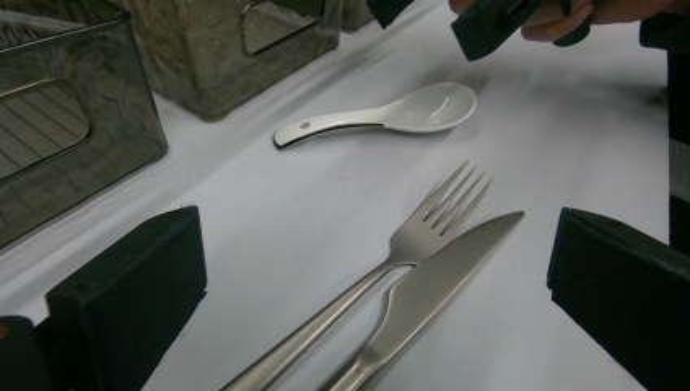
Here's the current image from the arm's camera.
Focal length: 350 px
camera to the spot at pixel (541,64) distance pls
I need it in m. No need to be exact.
0.33 m
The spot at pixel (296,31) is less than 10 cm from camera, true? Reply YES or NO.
NO
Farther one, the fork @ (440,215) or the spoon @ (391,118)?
the spoon
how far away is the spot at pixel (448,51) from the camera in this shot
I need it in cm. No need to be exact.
33 cm
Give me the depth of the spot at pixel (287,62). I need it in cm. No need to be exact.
26 cm
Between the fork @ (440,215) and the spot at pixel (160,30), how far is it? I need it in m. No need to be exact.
0.18 m
